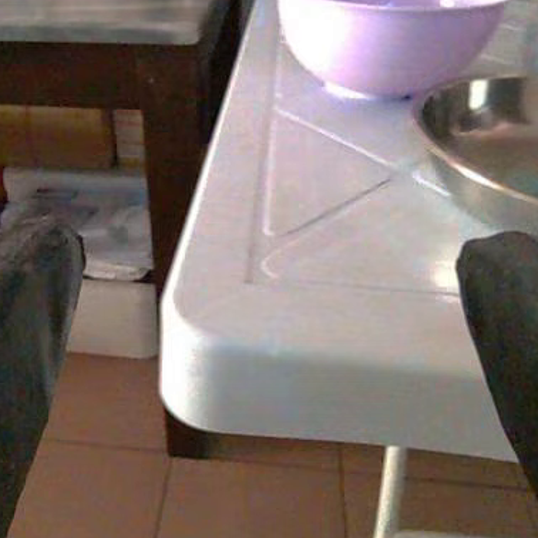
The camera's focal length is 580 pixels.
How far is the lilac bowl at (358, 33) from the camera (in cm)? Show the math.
Actual span ≈ 12.2 cm
Endpoints: (283, 33), (491, 33)
Span in pixels = 491 - 283 = 208 px
Depth = focal length × actual span / span in pixels = 580 × 12.2 / 208 = 34.0 cm
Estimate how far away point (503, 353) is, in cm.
8.6
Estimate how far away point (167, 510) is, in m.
0.866
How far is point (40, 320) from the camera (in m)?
0.081
